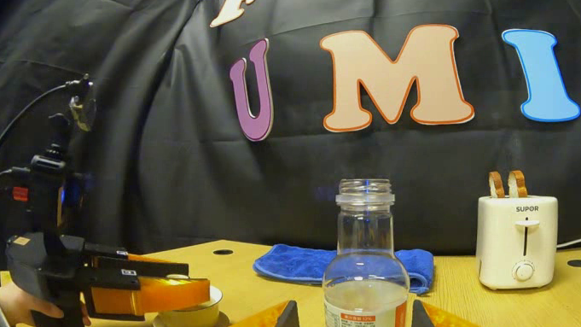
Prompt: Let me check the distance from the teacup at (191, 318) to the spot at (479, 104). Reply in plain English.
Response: Between the teacup at (191, 318) and the spot at (479, 104), the distance is 68.6 centimeters.

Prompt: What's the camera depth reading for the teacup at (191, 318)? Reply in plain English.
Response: From the lens, the teacup at (191, 318) is about 22.4 centimeters away.

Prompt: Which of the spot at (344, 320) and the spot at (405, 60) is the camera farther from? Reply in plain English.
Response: Of the spot at (344, 320) and the spot at (405, 60), the more remote from the camera is the spot at (405, 60).

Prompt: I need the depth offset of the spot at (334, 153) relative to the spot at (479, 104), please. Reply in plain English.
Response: The range offset of the spot at (334, 153) beyond the spot at (479, 104) is 17.7 centimeters.

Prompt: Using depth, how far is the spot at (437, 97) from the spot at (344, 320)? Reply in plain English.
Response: The actual distance between the spot at (437, 97) and the spot at (344, 320) is close to 58.4 centimeters.

